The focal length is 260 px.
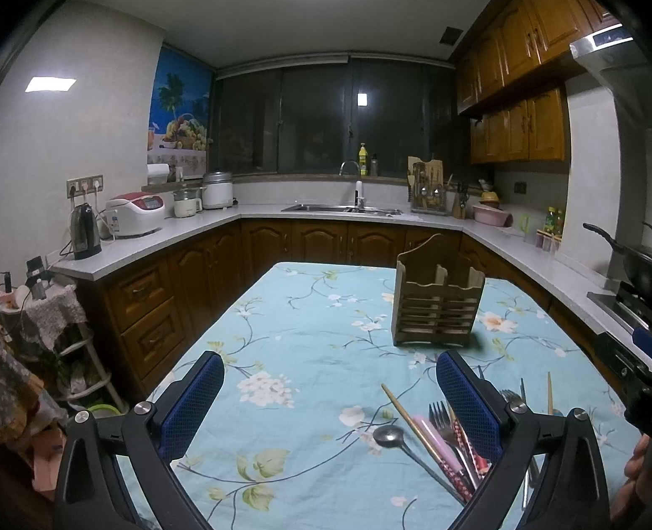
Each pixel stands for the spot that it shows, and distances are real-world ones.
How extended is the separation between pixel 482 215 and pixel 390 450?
74.91 inches

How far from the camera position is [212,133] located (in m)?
2.081

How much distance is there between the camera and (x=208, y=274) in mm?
1327

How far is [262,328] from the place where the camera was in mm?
464

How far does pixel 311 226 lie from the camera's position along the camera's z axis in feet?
5.175

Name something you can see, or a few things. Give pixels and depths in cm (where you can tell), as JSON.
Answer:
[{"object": "holder", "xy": [437, 302], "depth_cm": 39.2}, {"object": "sink", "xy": [338, 209]}, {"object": "table", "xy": [285, 311], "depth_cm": 52.9}, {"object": "kettle", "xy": [86, 231]}, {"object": "spoon", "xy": [389, 436], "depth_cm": 24.6}]

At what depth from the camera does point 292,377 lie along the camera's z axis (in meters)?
0.346

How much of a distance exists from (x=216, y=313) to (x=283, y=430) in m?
1.296

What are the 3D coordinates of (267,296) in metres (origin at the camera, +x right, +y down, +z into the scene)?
(-0.136, 0.073, 0.590)

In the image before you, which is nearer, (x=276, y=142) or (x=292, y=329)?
(x=292, y=329)

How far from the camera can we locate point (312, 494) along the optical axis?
0.177 meters

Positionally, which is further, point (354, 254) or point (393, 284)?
point (354, 254)

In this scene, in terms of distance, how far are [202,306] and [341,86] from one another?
80.27 inches

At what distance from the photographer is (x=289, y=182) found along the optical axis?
2.050 m

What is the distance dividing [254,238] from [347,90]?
1.510 metres

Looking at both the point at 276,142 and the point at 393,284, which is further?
the point at 276,142

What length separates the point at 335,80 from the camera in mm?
1861

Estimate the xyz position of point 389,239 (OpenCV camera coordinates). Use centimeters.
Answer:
(38.4, -15.8, 153.2)
